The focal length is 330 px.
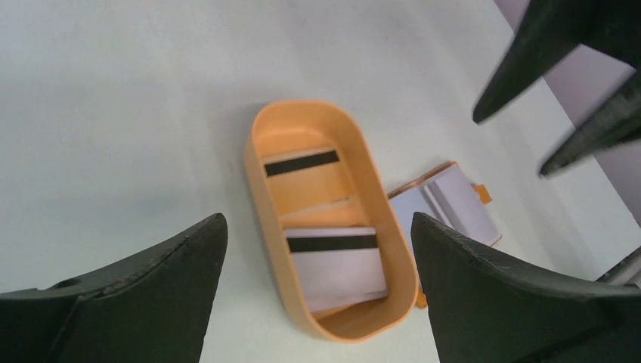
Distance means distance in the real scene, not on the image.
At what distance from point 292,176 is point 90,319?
0.751 ft

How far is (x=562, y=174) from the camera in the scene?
497mm

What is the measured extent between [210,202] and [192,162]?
0.121 ft

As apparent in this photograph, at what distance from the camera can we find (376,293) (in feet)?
0.875

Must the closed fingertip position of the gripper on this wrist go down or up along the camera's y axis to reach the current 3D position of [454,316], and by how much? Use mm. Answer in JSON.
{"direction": "down", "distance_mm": 24}

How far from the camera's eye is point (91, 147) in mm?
234

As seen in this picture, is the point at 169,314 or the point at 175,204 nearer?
the point at 169,314

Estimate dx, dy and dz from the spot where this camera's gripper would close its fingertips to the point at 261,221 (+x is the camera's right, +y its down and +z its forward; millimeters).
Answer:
(-45, 13, 102)

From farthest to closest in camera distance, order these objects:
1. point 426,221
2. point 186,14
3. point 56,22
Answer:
1. point 186,14
2. point 56,22
3. point 426,221

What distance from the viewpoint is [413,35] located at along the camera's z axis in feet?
1.573

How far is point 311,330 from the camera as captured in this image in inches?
8.43

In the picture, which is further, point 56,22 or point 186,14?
point 186,14

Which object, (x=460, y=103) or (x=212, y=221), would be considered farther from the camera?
(x=460, y=103)

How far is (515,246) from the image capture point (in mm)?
382

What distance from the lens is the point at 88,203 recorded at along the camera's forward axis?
21.8 centimetres

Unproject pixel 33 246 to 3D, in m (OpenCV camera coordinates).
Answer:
(-0.177, 0.039, 0.197)

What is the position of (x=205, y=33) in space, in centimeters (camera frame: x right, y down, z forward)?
(-11.5, -14.7, 31.9)

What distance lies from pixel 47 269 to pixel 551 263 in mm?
495

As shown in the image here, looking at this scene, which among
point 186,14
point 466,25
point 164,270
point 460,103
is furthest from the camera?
point 466,25

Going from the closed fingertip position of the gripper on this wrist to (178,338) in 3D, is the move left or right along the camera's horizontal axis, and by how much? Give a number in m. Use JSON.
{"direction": "left", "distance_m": 0.042}

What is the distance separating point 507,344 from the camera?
0.073 meters

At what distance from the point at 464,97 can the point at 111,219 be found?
45.3 cm

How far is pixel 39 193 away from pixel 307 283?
189 mm

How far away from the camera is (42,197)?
0.209 meters

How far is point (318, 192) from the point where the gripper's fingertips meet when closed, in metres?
0.142

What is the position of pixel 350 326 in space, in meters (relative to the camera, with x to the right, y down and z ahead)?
(0.021, 0.105, 0.237)

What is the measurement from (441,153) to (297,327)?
0.871ft
